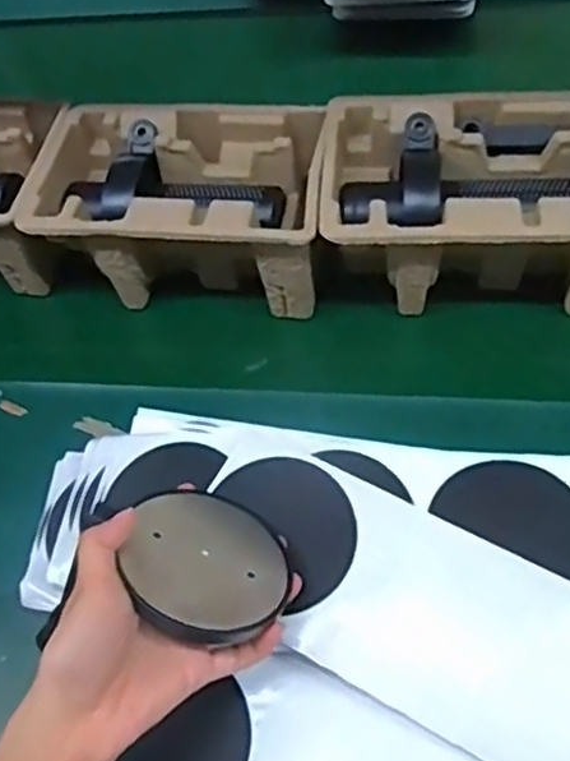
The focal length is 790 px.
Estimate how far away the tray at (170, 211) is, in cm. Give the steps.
Edge pixels: (13, 211), (317, 211)
Real size ~ 24.4 cm
Size in pixels = 317 - 13 = 304 px
Distance from the camera = focal length * real size / size in pixels = 790 * 24.4 / 304 = 63.4 cm
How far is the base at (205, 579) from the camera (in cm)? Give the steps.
Edge pixels: (117, 569), (290, 569)
Real size ~ 9.7 cm
Size in pixels = 290 - 117 = 173 px
Distance from the camera = focal length * real size / size in pixels = 790 * 9.7 / 173 = 44.3 cm
